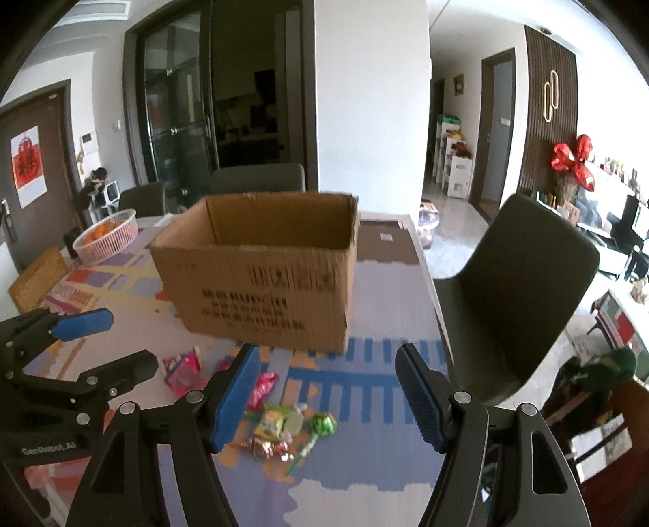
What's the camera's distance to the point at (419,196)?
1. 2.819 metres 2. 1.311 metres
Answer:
2. 1.311 metres
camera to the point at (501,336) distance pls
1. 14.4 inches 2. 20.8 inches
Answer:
2. 20.8 inches
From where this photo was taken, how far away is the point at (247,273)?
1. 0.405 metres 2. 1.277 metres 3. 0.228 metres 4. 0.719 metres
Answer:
3. 0.228 metres
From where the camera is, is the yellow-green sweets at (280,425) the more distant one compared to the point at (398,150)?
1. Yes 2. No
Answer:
2. No
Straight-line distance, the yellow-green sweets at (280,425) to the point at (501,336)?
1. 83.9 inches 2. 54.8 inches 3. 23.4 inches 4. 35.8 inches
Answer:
3. 23.4 inches
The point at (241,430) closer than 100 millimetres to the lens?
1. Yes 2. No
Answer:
2. No
